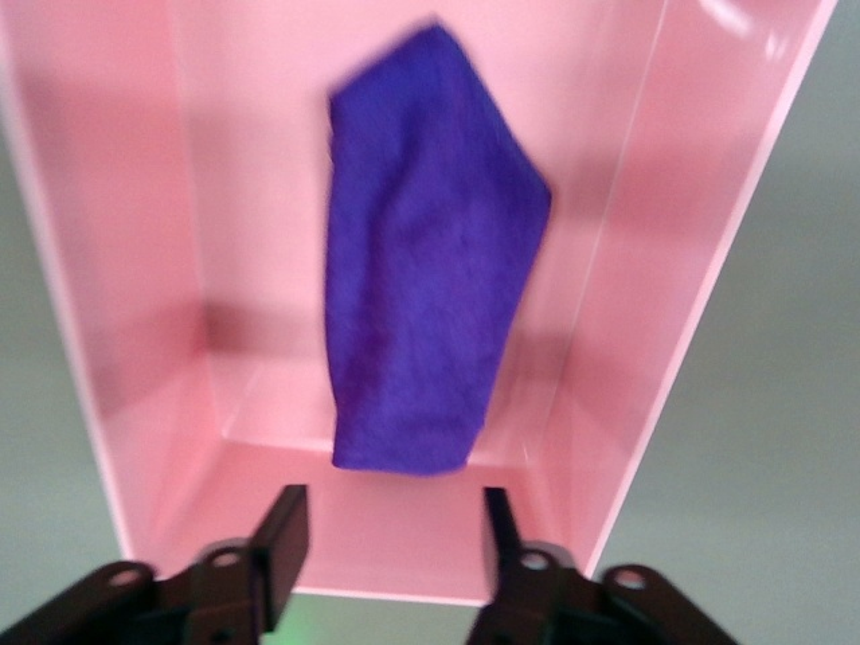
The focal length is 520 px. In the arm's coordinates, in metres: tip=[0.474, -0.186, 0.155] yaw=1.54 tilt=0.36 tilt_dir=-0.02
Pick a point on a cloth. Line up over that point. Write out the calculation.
Cloth: pixel (440, 202)
Going straight down, the gripper lands at: (409, 327)
Offset right in the image: about 0.016 m
Offset up in the image: about 0.064 m
Image right, in the arm's axes = (cos(yaw), sin(yaw)) = (cos(1.54), sin(1.54)) = (0.031, 1.000)
Image up, in the arm's axes = (-sin(yaw), cos(yaw)) = (-1.000, 0.031)
Move = offset right * image right + offset up * image up = 0.016 * (0.031, 1.000) + 0.064 * (-1.000, 0.031) = (-0.064, 0.018) m
New position = tip + move = (0.474, -0.186) + (-0.064, 0.018) = (0.410, -0.168) m
Distance to move = sqrt((-0.064)^2 + 0.018^2) = 0.066 m
Already lined up (within 0.02 m)? 0.066 >= 0.02, so no
